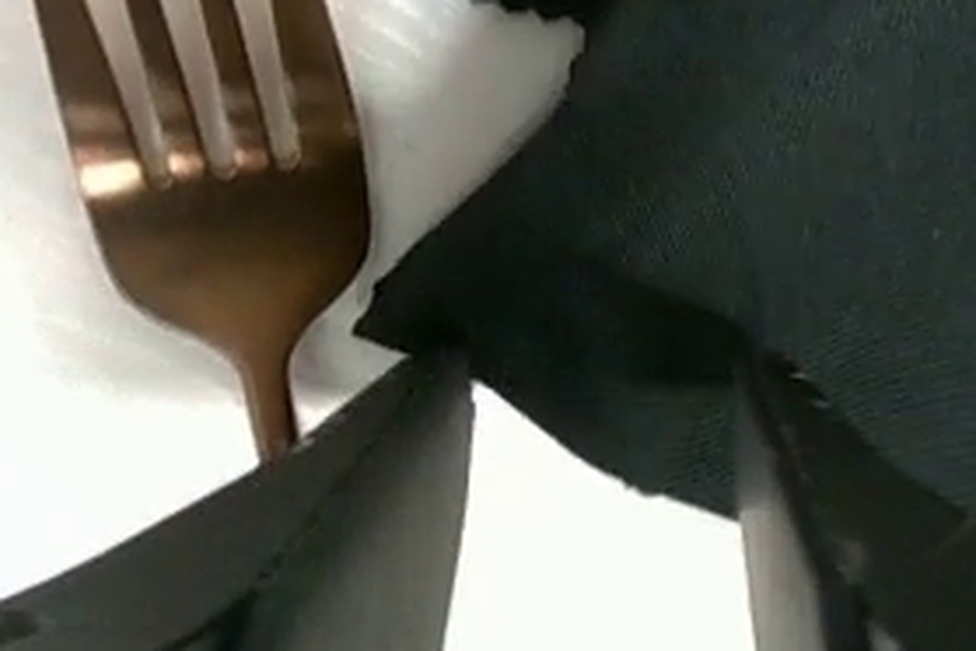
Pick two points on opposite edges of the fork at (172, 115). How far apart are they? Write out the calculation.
True span ≈ 2.6 cm
Opposite edges: (66, 142), (344, 72)
Apparent span = √((344 - 66)² + (142 - 72)²) = 287 px
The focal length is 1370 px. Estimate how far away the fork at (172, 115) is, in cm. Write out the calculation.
Depth = focal length · true span / apparent span = 1370 · 2.6 / 287 = 12.4 cm
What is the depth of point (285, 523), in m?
0.098
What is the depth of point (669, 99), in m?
0.135
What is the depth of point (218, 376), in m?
0.144
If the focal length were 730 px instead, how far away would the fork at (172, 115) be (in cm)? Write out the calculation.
Depth = focal length · true span / apparent span = 730 · 2.6 / 287 = 6.6 cm
